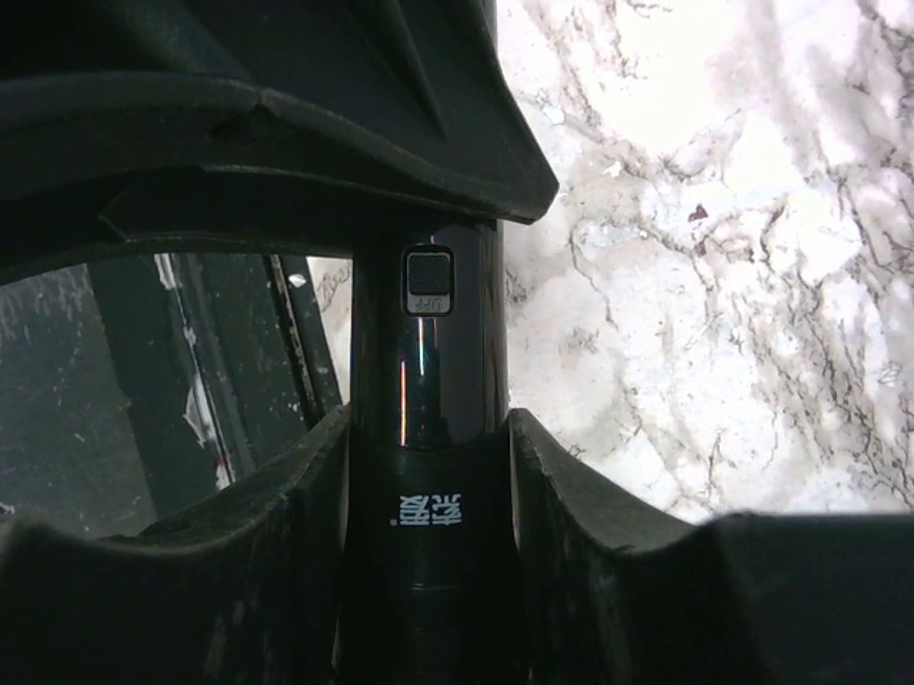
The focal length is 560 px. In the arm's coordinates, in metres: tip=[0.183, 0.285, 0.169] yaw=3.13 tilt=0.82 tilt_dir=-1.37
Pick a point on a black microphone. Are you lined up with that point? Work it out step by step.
Black microphone: at (427, 357)
Going straight down, the gripper lands at: (439, 419)
Offset right in the picture ~ 0.007 m (as if seen from straight overhead; perspective puts the point's pixel left of the landing spot)
Offset up in the picture ~ 0.019 m
Picture right, in the arm's axes = (cos(yaw), sin(yaw)) = (cos(3.13), sin(3.13)) = (-1.000, 0.012)
Picture up, in the arm's axes = (-sin(yaw), cos(yaw)) = (-0.012, -1.000)
Move = offset right * picture right + offset up * picture up = 0.007 * (-1.000, 0.012) + 0.019 * (-0.012, -1.000) = (-0.007, -0.019) m
Goal = tip + move = (0.183, 0.285) + (-0.007, -0.019) = (0.176, 0.266) m
Distance to move = sqrt((-0.007)**2 + (-0.019)**2) = 0.02025 m
Lined up (within 0.02 m)? 0.02025 >= 0.02, so no
